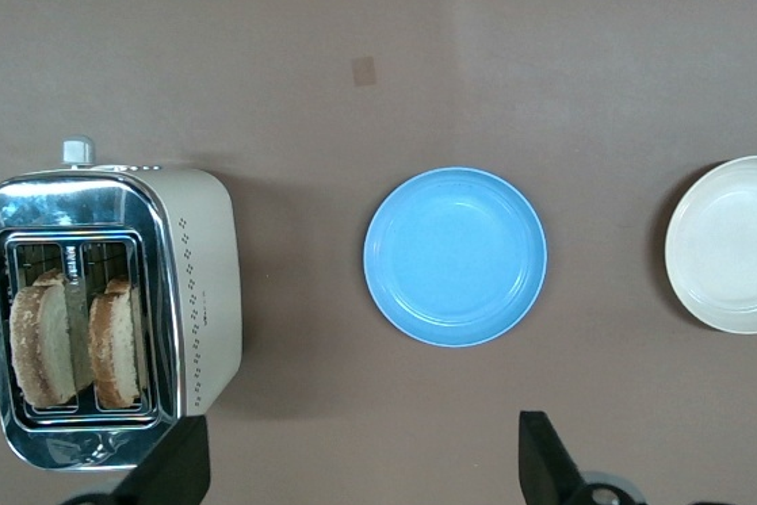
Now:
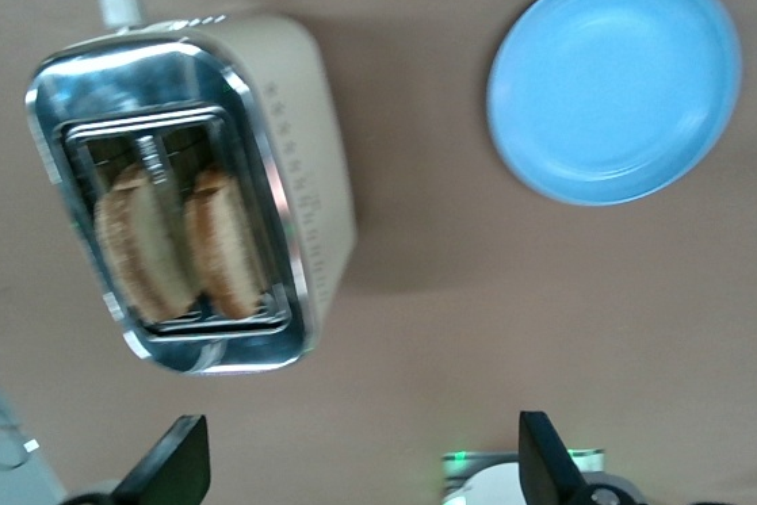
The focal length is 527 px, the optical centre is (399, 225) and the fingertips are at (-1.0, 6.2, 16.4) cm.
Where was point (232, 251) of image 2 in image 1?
[122, 346]
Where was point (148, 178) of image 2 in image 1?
[63, 280]
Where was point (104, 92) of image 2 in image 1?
[45, 210]
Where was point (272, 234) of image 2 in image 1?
[160, 338]
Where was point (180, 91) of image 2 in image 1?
[109, 215]
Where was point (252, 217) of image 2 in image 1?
[146, 322]
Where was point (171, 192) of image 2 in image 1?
[80, 294]
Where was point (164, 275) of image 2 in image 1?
[55, 363]
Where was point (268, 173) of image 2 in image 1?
[166, 288]
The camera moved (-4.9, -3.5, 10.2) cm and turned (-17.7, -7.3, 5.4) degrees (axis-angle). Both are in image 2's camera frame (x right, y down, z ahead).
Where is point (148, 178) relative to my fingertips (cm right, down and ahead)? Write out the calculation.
Match in image 1: (63, 280)
Lens distortion: small, but there's too little parallax to triangulate reliably
Depth ≈ 33.3 cm
Right of the camera = (x − centre x) × depth / focal length = (148 − 399) × 33.3 / 527 = -15.9 cm
Down from the camera = (y − centre y) × depth / focal length = (178 − 225) × 33.3 / 527 = -3.0 cm
From the fingertips = (right, down, depth) − fingertips = (-15.9, -3.0, 33.3) − (-1.0, 6.2, 16.4) = (-14.9, -9.2, 16.9) cm
Would closing now pinch that exact spot? no
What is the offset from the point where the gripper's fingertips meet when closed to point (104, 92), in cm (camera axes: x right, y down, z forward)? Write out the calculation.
Match in image 1: (45, 210)
Lens distortion: small, but there's too little parallax to triangulate reliably
Depth ≈ 31.2 cm
Right of the camera ≈ -17.7 cm
Down from the camera ≈ -7.9 cm
From the fingertips = (right, down, depth) − fingertips = (-17.7, -7.9, 31.2) − (-1.0, 6.2, 16.4) = (-16.7, -14.1, 14.8) cm
Would closing now pinch that exact spot? no
